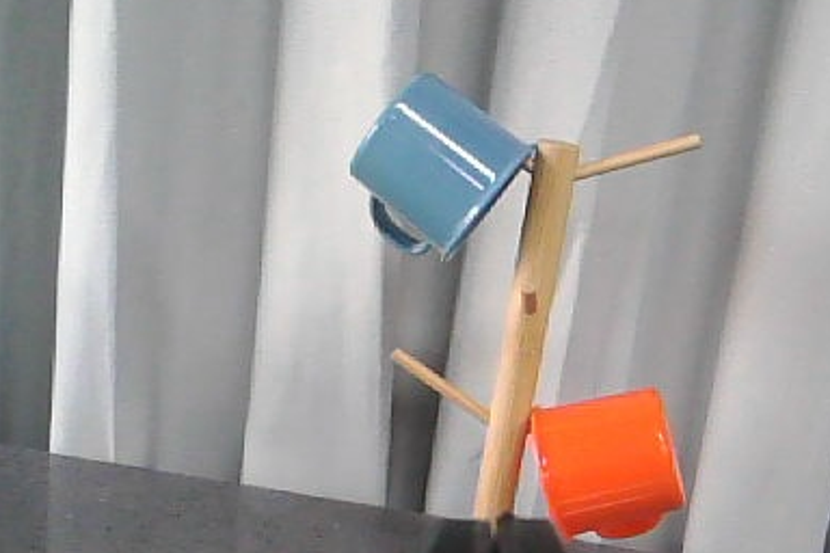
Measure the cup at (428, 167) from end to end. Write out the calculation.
Physical size ≈ 6.8 cm
Edge pixels: (375, 125), (485, 212)
Apparent size = √((485 - 375)² + (212 - 125)²) = 140 px
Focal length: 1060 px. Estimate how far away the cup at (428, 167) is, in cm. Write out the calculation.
Distance from the camera = focal length · physical size / apparent size = 1060 · 6.8 / 140 = 51.5 cm
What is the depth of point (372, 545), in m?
0.69
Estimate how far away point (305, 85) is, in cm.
67.6
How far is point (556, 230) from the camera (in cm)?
51.7
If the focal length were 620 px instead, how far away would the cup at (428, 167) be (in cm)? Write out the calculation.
Distance from the camera = focal length · physical size / apparent size = 620 · 6.8 / 140 = 30.1 cm
